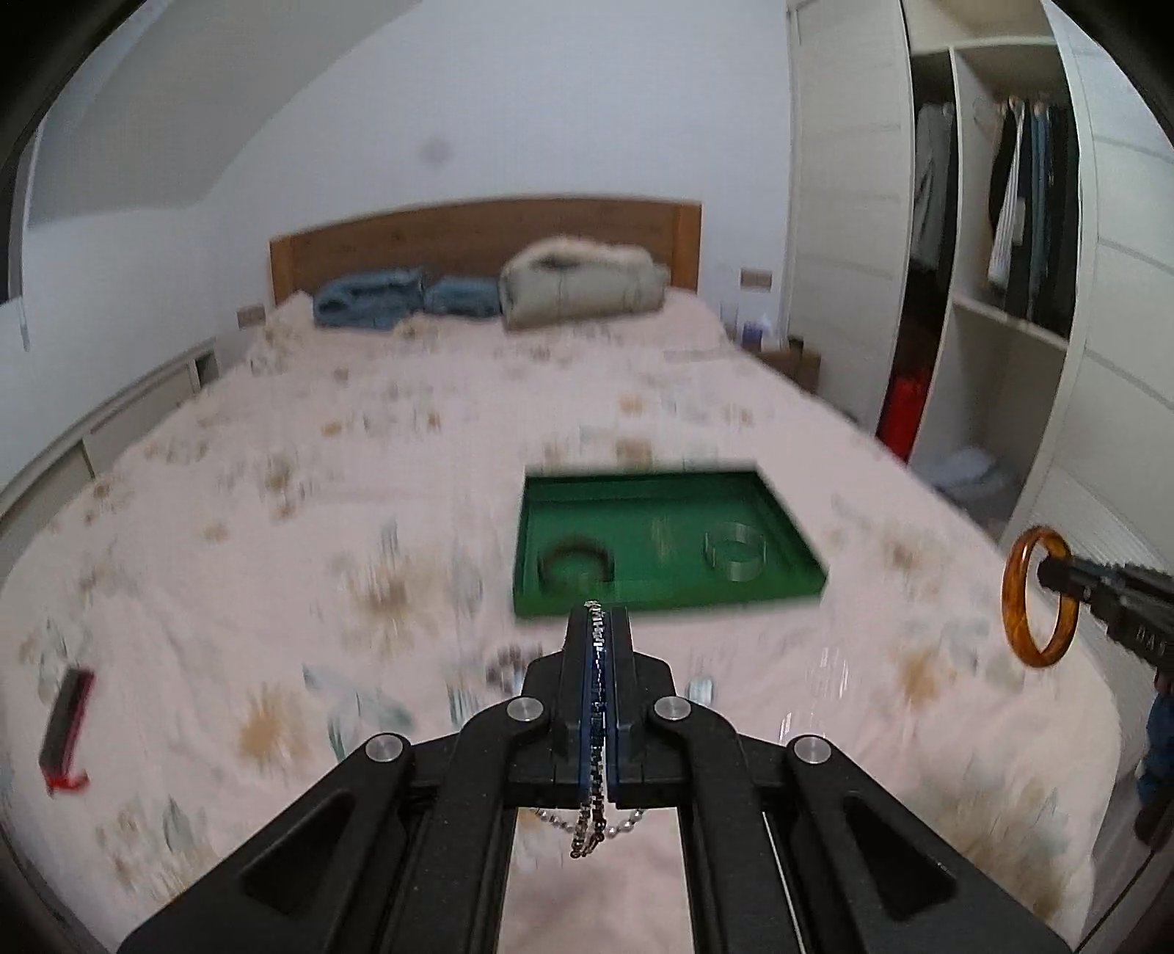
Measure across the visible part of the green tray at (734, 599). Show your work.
Actual size ~ 31.2 cm
Edge pixels: (516, 546), (803, 538)
Size in the image = sqrt((803 - 516)**2 + (546 - 538)**2) = 287 px
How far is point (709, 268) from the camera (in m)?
1.78
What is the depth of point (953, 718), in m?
0.27
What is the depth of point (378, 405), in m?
0.83
